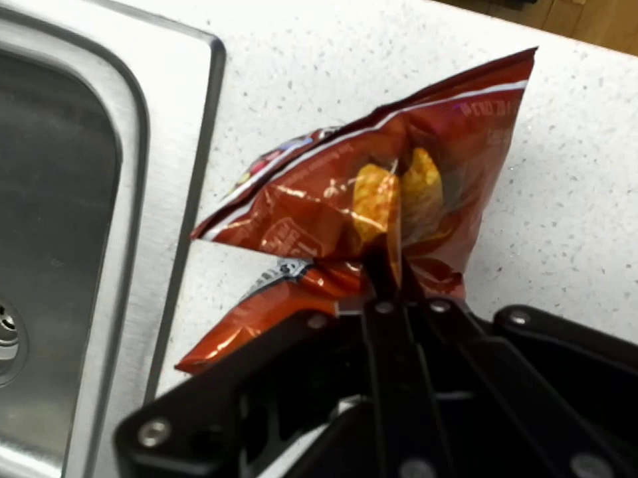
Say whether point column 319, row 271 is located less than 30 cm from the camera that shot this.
yes
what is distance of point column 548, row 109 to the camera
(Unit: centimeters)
approximately 24.1 cm
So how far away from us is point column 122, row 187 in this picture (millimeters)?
approximately 273 mm
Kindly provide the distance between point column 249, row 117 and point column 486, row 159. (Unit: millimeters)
approximately 139 mm
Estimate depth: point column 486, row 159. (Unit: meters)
approximately 0.158 m
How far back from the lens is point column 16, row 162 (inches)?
approximately 16.2 in
